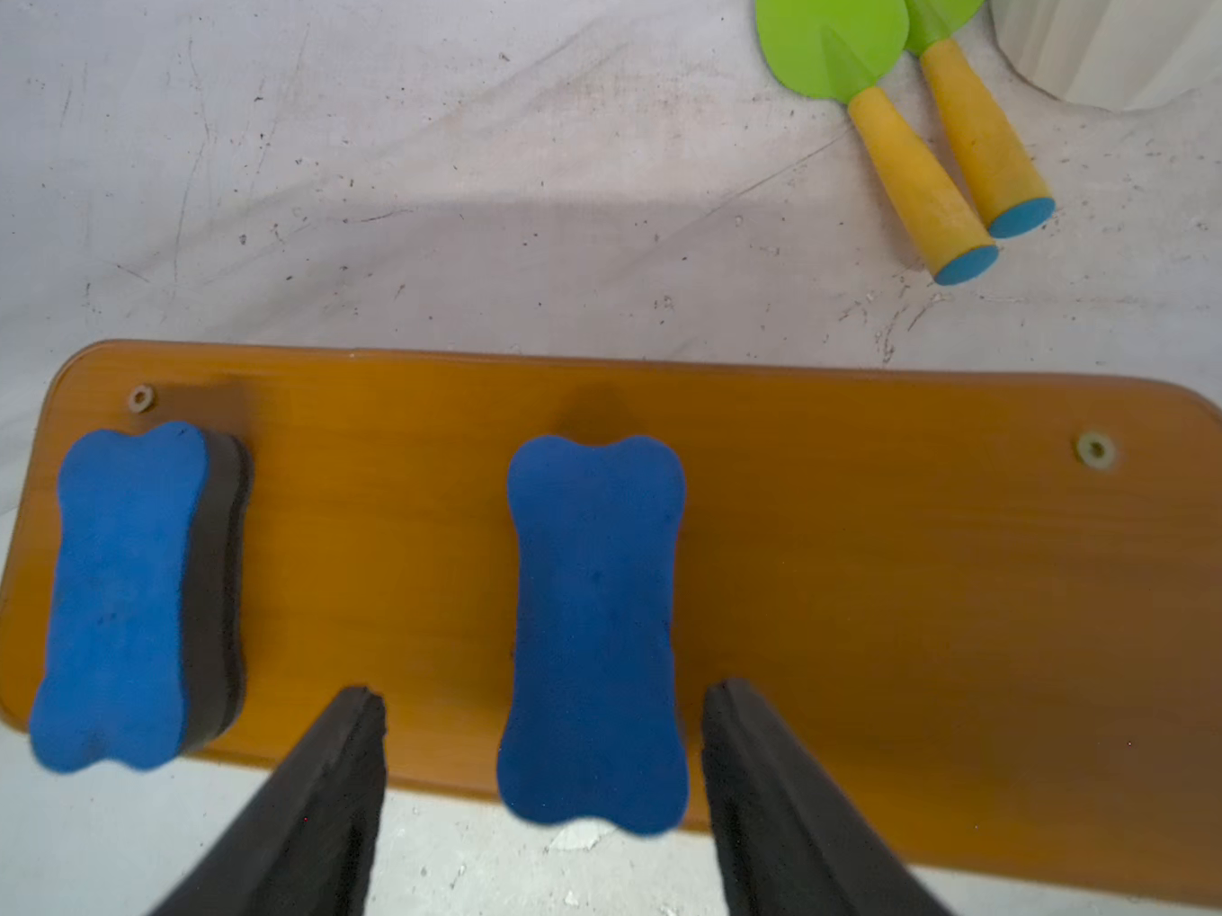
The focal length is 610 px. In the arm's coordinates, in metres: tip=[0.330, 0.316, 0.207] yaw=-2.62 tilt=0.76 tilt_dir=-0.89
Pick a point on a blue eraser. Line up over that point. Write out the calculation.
Blue eraser: at (593, 755)
Where the gripper would land: (560, 687)
Error right in the image ≈ 0.007 m
Error up in the image ≈ -0.011 m
Image right, in the arm's axes = (cos(yaw), sin(yaw)) = (cos(-2.62), sin(-2.62)) = (-0.867, -0.498)
Image up, in the arm's axes = (-sin(yaw), cos(yaw)) = (0.498, -0.867)
Move = error right * image right + error up * image up = 0.007 * (-0.867, -0.498) + (-0.011) * (0.498, -0.867) = (-0.012, 0.006) m
Goal = tip + move = (0.330, 0.316) + (-0.012, 0.006) = (0.318, 0.322) m
Length of the move = sqrt((-0.012)^2 + 0.006^2) = 0.013 m
Lined up already (within 0.02 m)? 0.013 < 0.02, so yes
